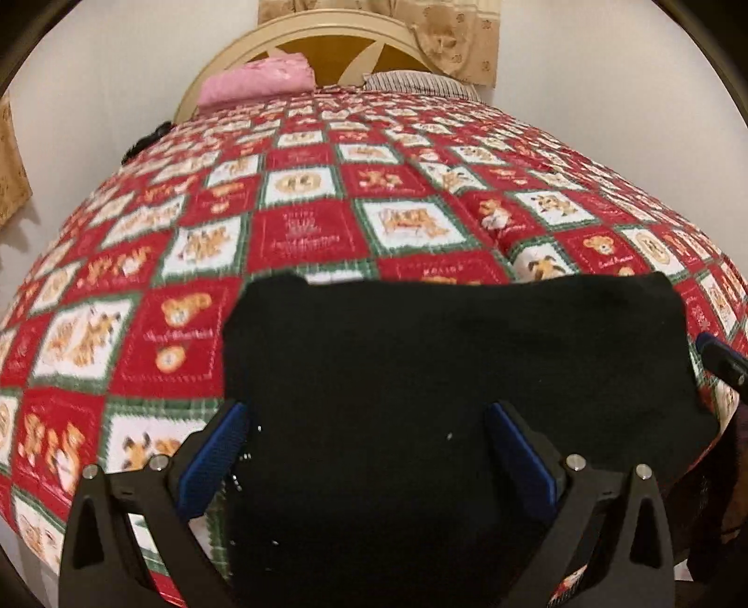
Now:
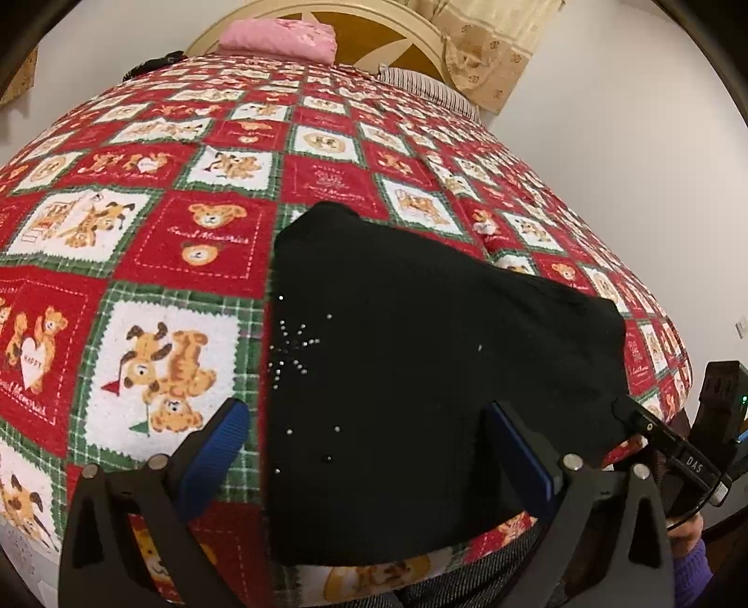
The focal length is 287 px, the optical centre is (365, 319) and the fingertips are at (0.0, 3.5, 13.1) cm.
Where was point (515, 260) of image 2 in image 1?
[537, 252]
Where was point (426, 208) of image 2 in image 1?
[418, 222]
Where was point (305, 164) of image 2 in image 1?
[275, 217]
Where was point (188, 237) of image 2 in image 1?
[161, 341]
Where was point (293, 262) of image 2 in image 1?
[236, 358]
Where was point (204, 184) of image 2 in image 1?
[176, 275]
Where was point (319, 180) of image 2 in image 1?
[289, 232]
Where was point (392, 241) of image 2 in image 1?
[340, 304]
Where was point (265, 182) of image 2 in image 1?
[232, 253]
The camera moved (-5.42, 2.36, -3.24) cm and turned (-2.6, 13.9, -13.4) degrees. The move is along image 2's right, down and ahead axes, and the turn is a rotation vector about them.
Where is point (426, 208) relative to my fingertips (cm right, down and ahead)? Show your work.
Same point in image 1: (418, 222)
Lens distortion: small
With the camera's turn undone = (418, 222) rotated by (2.6, -13.9, 13.4) degrees = (371, 217)
Disparity in x = 371 - 426 = -55 px
Pixels from centre = 371 - 365 = 6 px
Depth = (focal length × move right - pixels from centre × move ahead) / disparity = (287 × (-5.42) - 6 × (-3.24)) / (-55) = (-1555.54 - (-19.44)) / (-55) = -1536.1 / (-55) = 27.9 cm
Right of the camera ≈ 6.3 cm
Down from the camera ≈ -11.6 cm
From the fingertips = (right, down, depth) - fingertips = (6.3, -11.6, 27.9) - (0.0, 3.5, 13.1) = (6.3, -15.1, 14.8) cm
If I closed now, would that point be between the fingertips? no
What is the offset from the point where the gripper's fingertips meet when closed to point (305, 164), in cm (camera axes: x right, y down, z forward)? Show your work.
Same point in image 1: (275, 217)
Lens distortion: large, but it has little effect on this depth
With the camera's turn undone = (275, 217) rotated by (2.6, -13.9, 13.4) degrees = (221, 161)
Disparity in x = 221 - 305 = -84 px
Pixels from centre = 221 - 365 = -144 px
Depth = (focal length × move right - pixels from centre × move ahead) / disparity = (287 × (-5.42) - (-144) × (-3.24)) / (-84) = (-1555.54 - 466.56) / (-84) = -2022.1 / (-84) = 24.1 cm
Right of the camera ≈ -5.7 cm
Down from the camera ≈ -14.7 cm
From the fingertips = (right, down, depth) - fingertips = (-5.7, -14.7, 24.1) - (0.0, 3.5, 13.1) = (-5.7, -18.2, 11.0) cm
If I closed now, would that point be between the fingertips? no
